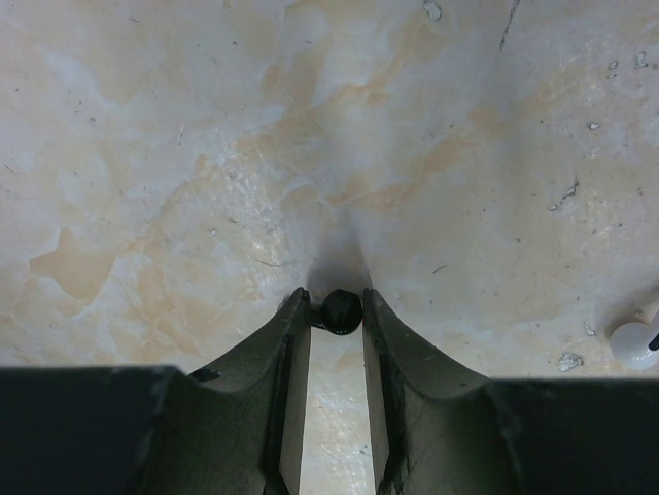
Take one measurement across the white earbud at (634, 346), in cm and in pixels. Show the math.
True size ~ 1.5 cm
Edges: (634, 323), (634, 369)
Size in the image = 369 - 323 = 46 px
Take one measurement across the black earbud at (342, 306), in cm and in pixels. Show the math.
True size ~ 1.7 cm
Edges: (334, 333), (348, 290)
Size in the image = sqrt((348 - 334)**2 + (333 - 290)**2) = 45 px
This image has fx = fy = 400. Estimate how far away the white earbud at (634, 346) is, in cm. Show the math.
Depth = focal length * true size / size in the image = 400 * 1.5 / 46 = 13.0 cm
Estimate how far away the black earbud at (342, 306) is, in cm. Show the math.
Depth = focal length * true size / size in the image = 400 * 1.7 / 45 = 15.1 cm
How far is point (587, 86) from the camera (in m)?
0.113
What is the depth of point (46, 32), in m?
0.132
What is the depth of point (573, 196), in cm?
12.5
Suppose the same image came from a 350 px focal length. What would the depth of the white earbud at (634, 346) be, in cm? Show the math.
Depth = focal length * true size / size in the image = 350 * 1.5 / 46 = 11.4 cm
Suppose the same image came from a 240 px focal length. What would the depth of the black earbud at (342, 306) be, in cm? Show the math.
Depth = focal length * true size / size in the image = 240 * 1.7 / 45 = 9.1 cm
